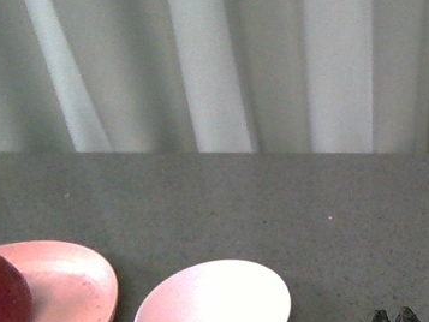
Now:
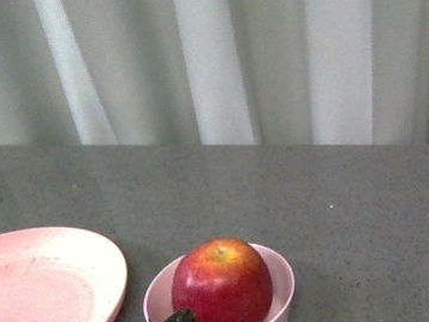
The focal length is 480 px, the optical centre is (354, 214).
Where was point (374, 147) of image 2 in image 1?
[374, 155]
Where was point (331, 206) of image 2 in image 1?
[329, 217]
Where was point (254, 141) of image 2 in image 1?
[251, 149]
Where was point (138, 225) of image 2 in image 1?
[131, 237]
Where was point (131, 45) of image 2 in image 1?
[126, 50]
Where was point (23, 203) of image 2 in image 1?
[13, 213]
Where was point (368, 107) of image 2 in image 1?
[368, 115]
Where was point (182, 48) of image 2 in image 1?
[178, 54]
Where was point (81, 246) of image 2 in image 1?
[71, 261]
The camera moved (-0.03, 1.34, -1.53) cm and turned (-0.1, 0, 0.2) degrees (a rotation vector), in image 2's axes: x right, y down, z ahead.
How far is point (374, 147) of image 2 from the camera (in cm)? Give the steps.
Same point in image 1: (374, 155)
Lens distortion: small
With the camera's turn undone = (374, 155) rotated by (0.1, 0, -0.2) degrees = (374, 154)
Parallax in y = 154 - 147 = 7 px, too small to triangulate
Depth ≈ 71.2 cm
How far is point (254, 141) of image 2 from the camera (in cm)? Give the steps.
Same point in image 1: (251, 149)
Lens distortion: small
With the camera's turn undone = (251, 149) rotated by (0.1, 0, -0.2) degrees = (251, 149)
Parallax in y = 149 - 141 = 8 px, too small to triangulate
Depth ≈ 72.8 cm
